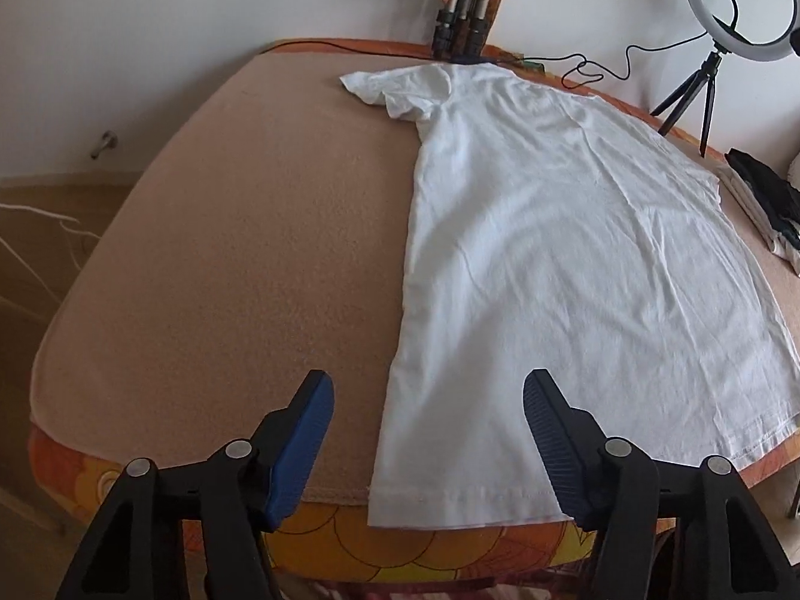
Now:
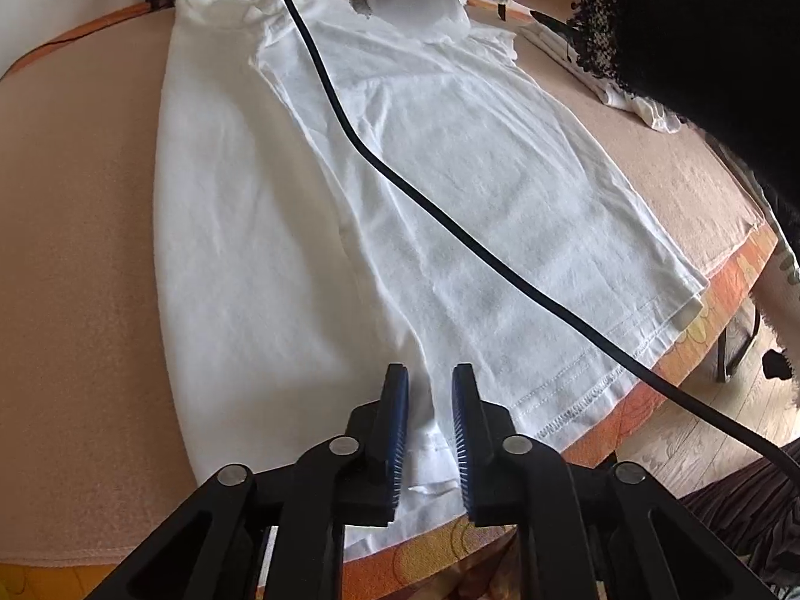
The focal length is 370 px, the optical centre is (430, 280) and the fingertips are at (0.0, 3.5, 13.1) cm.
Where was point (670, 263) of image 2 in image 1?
out of view
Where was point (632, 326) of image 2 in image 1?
[776, 413]
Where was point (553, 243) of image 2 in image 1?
[746, 353]
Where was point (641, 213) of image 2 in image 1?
[788, 344]
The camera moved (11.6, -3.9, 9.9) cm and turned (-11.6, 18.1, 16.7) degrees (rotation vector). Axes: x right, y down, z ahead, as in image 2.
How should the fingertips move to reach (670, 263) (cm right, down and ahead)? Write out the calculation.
Match in image 1: out of view, so can't triangulate
Estimated depth ≈ 21.9 cm
Right of the camera ≈ 16.8 cm
Down from the camera ≈ -1.2 cm
From the fingertips = (right, down, depth) − fingertips = (16.8, -1.2, 21.9) − (0.0, 3.5, 13.1) = (16.8, -4.7, 8.8) cm
Between the fingers? no
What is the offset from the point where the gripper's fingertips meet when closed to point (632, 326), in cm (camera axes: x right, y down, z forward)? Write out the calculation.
Match in image 1: (776, 413)
Lens distortion: too large to triangulate
Estimated depth ≈ 18.6 cm
Right of the camera ≈ 11.5 cm
Down from the camera ≈ 2.6 cm
From the fingertips = (right, down, depth) − fingertips = (11.5, 2.6, 18.6) − (0.0, 3.5, 13.1) = (11.5, -0.9, 5.5) cm
Between the fingers? no
